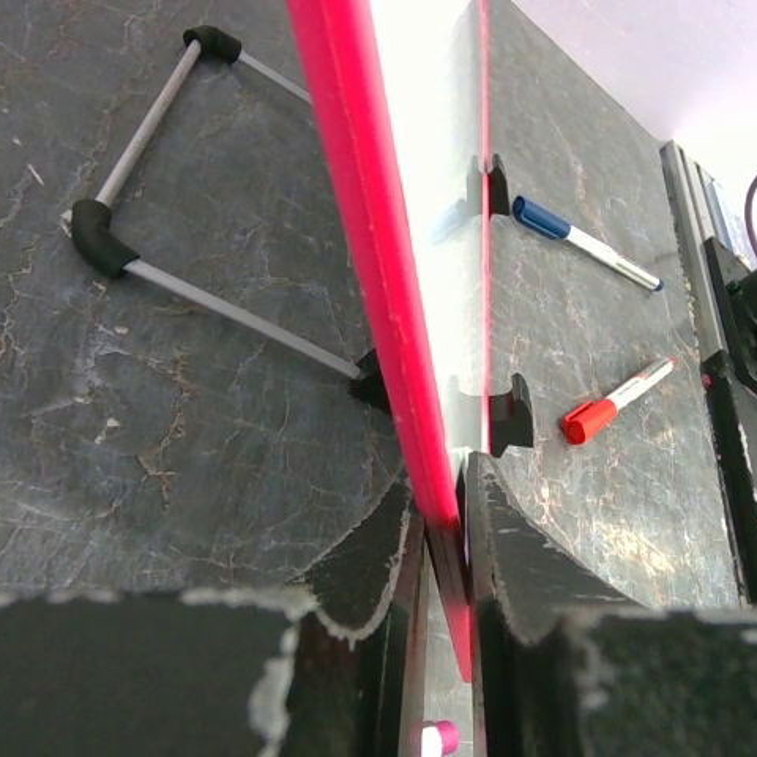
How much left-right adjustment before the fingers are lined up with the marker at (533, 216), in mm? right 48
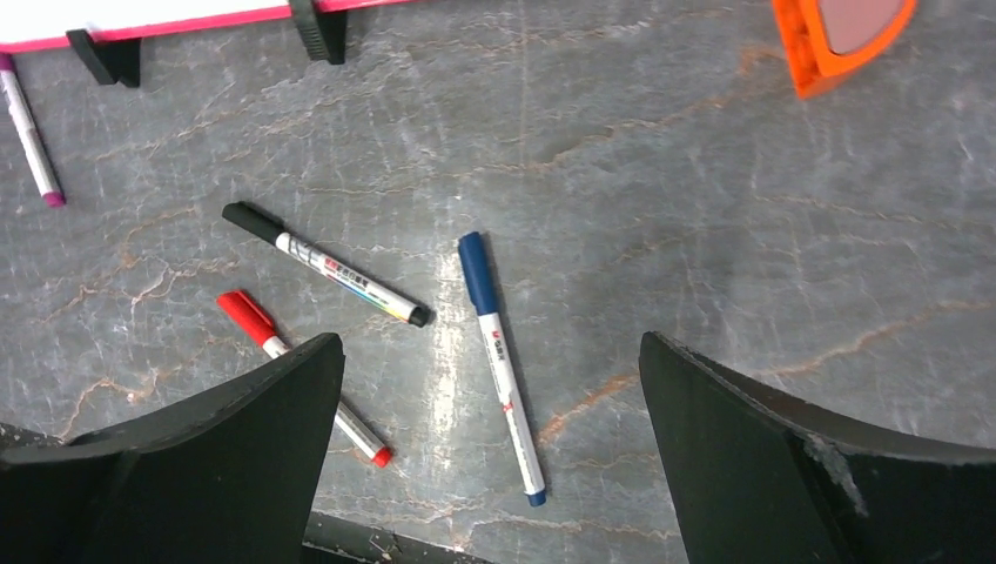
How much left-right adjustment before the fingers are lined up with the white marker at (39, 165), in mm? left 310
